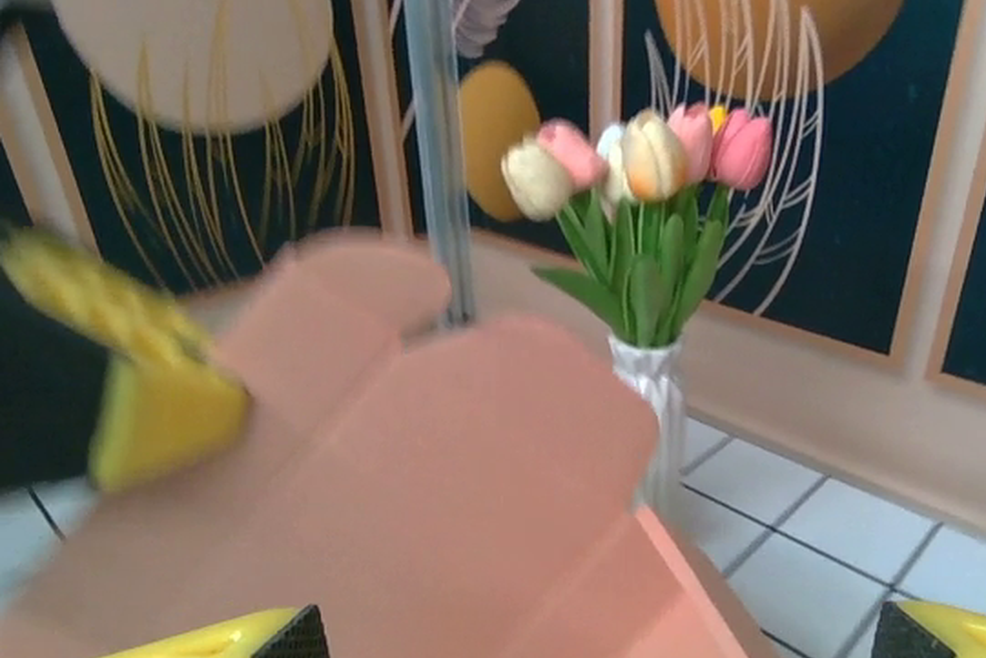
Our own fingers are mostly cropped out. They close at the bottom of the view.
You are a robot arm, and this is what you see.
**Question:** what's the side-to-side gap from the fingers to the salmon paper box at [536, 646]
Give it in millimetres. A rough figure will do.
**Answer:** With respect to the gripper tips, the lateral displacement of the salmon paper box at [536, 646] is 19 mm left.

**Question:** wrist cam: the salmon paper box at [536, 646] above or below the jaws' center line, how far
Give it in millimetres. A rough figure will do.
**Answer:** The TCP, moving up or down in the tool frame to center on the salmon paper box at [536, 646], needs to go 129 mm down.

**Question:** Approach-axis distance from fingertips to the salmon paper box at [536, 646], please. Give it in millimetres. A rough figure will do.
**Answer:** The approach depth from the fingertips to the salmon paper box at [536, 646] is about 120 mm.

